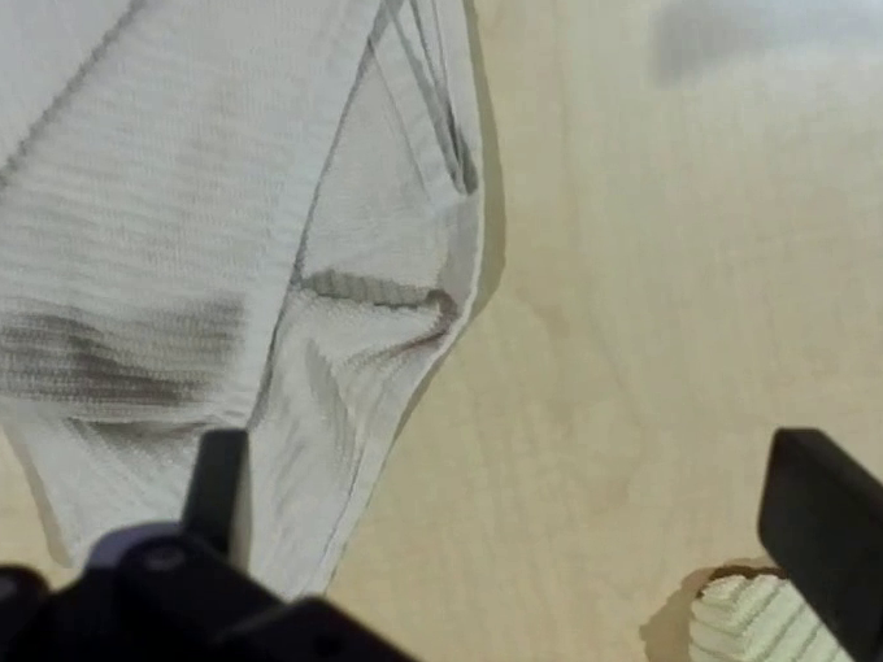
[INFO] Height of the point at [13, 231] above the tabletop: 2.8 centimeters.
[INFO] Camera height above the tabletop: 34.9 centimeters.
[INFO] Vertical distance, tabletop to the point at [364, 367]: 1.8 centimeters.
